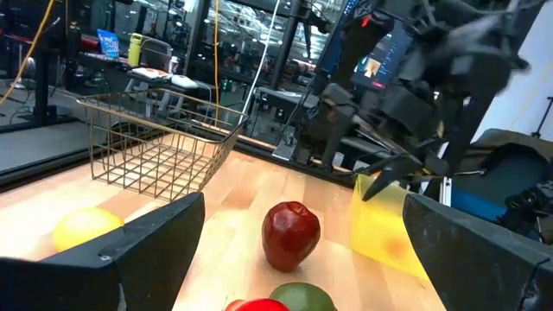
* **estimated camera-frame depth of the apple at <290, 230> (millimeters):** 337
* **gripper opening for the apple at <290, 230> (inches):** 3.1
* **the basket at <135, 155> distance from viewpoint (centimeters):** 54.8
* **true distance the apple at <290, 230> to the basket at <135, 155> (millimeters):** 377
